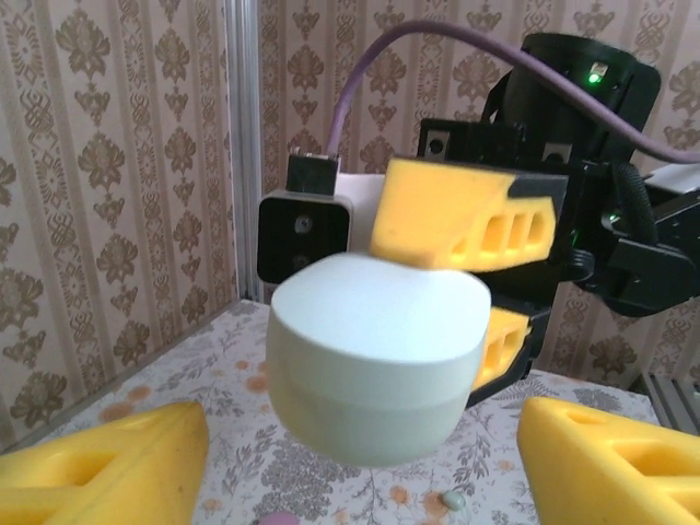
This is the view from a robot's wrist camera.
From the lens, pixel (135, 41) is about 557 mm away.
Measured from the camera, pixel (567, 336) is 703 mm away.
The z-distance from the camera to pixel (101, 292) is 581 mm.
